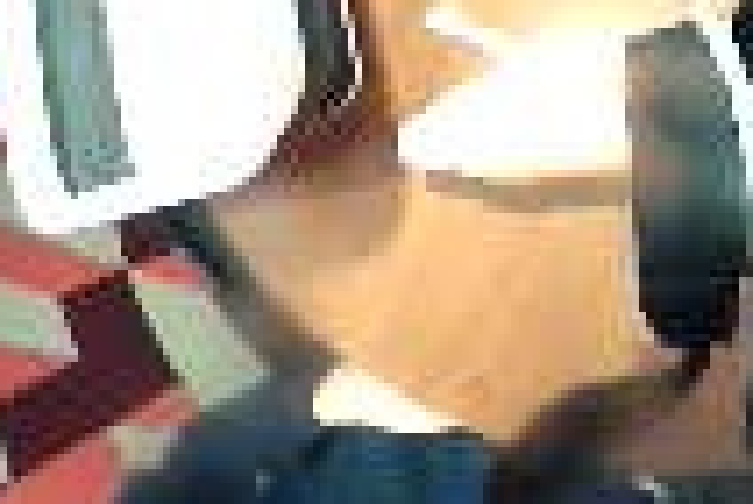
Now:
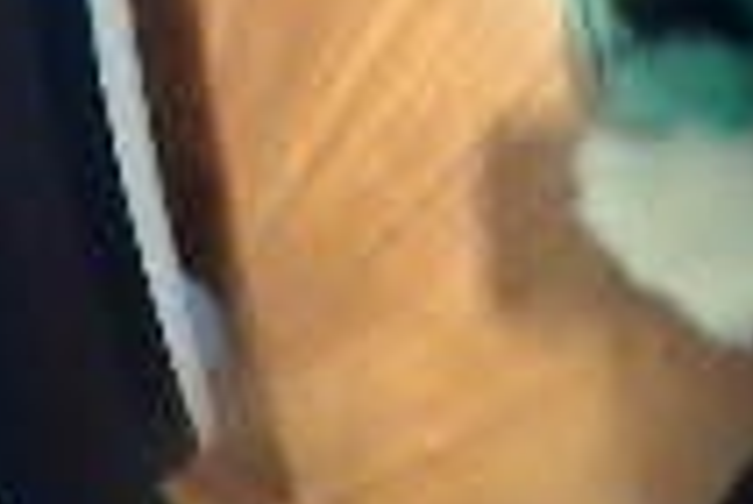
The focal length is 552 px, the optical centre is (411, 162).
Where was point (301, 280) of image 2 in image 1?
out of view
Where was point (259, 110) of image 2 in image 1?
out of view
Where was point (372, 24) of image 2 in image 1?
out of view
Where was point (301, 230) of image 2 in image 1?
out of view
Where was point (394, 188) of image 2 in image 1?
out of view
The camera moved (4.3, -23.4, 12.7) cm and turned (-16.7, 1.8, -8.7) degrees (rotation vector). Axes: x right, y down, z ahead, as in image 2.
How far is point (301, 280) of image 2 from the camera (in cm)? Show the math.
Same point in image 1: out of view, so can't triangulate
Depth by eye: about 15.2 cm
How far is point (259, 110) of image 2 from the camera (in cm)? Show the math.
Same point in image 1: out of view, so can't triangulate
Depth by eye: about 14.1 cm
